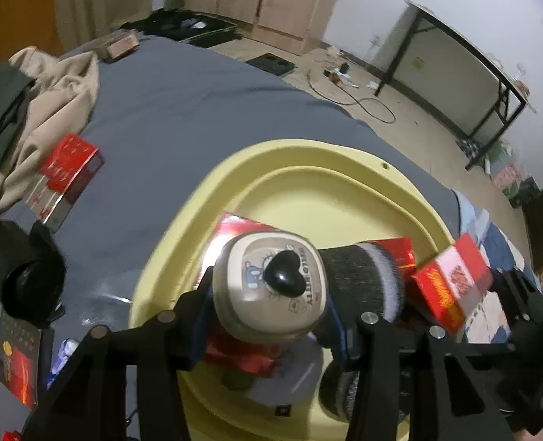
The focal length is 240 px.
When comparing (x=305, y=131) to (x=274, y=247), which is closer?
(x=274, y=247)

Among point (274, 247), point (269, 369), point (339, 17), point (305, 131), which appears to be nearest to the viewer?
point (274, 247)

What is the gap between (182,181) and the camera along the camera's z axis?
194mm

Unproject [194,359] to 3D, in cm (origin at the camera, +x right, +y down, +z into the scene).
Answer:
(-2.4, 4.5, 6.4)

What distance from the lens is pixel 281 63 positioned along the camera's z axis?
1.112 m

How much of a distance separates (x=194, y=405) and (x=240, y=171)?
163 mm

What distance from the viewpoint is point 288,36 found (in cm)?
121.1

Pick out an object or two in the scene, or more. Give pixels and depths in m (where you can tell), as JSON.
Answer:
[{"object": "cream tin", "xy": [273, 289], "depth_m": 0.084}, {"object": "red box", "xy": [70, 166], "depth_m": 0.158}, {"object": "dark card-like pack", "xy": [17, 360]}, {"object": "dark grey-banded cylinder", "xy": [361, 282], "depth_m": 0.128}, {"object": "grey bed", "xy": [191, 111], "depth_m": 0.228}]

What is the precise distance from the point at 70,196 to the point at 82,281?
79mm

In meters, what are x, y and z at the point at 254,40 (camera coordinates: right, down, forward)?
(-0.114, -1.258, 1.314)

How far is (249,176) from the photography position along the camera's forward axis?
0.175 m

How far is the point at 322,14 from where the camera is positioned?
3.660ft

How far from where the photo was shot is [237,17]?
1192mm

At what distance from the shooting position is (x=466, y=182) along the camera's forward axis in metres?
1.116

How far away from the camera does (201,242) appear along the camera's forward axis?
152mm

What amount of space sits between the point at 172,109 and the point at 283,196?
0.521 ft

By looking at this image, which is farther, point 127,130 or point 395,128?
point 395,128

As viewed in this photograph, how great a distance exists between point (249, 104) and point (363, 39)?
1.752 metres
